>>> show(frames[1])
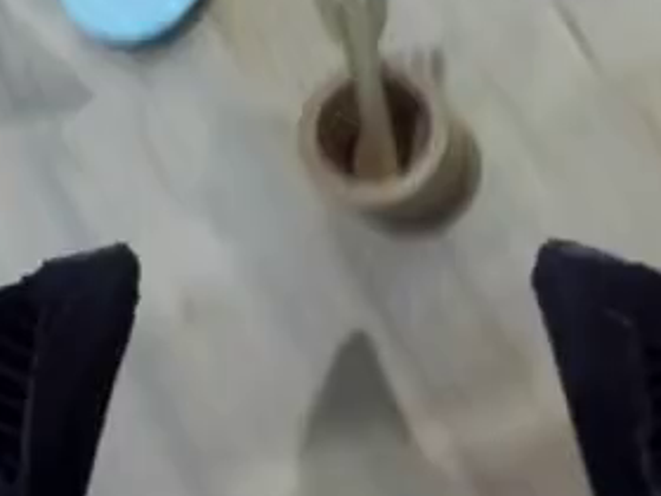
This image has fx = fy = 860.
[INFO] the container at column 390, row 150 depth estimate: 0.343 metres.
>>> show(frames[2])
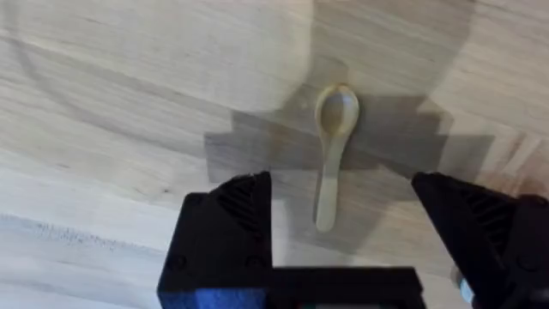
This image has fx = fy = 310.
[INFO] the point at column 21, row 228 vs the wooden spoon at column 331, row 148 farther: The point at column 21, row 228.
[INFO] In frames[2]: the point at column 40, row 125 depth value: 0.189 metres.
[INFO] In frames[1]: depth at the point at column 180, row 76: 0.405 metres.
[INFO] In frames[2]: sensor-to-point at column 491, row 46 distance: 0.163 metres.
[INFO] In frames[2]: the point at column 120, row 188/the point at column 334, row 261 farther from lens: The point at column 334, row 261.
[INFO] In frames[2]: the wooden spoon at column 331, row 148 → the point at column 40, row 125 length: 0.179 metres.
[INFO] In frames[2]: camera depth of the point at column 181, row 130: 0.191 metres.
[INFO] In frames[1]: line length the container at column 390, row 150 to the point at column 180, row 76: 0.121 metres.
